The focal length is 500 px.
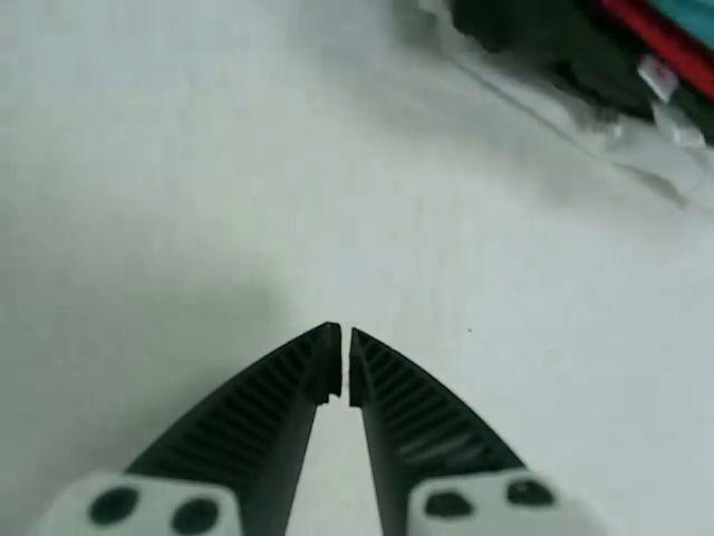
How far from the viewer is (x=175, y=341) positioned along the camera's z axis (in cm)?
13.6

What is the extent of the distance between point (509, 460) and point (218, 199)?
0.103m

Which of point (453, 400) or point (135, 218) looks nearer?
point (453, 400)

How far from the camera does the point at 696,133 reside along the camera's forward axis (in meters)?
0.160

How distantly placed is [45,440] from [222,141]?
0.090 metres

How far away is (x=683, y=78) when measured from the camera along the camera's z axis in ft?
0.510

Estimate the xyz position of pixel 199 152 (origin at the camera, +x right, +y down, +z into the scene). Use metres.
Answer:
(-0.048, -0.033, 0.144)

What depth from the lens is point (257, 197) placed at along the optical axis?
14.8cm

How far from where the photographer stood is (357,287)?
15.4 centimetres

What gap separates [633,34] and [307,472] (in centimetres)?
15.7

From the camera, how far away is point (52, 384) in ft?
0.412

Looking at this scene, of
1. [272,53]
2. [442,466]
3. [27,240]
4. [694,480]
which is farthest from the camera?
[694,480]

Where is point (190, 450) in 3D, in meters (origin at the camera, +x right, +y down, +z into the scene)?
(-0.030, 0.031, 0.087)

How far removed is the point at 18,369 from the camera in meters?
0.124

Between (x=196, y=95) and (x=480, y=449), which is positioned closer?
(x=480, y=449)

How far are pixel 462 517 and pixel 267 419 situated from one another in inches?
1.62

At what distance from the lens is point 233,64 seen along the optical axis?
0.151 metres

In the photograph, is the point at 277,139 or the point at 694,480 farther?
the point at 694,480

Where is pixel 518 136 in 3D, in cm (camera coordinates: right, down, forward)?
(5.3, -4.7, 17.9)

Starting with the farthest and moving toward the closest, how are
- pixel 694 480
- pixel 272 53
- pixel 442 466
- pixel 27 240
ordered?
1. pixel 694 480
2. pixel 272 53
3. pixel 27 240
4. pixel 442 466

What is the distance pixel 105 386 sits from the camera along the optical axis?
129mm

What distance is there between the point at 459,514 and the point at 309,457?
0.077 metres

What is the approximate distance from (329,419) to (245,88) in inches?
3.96
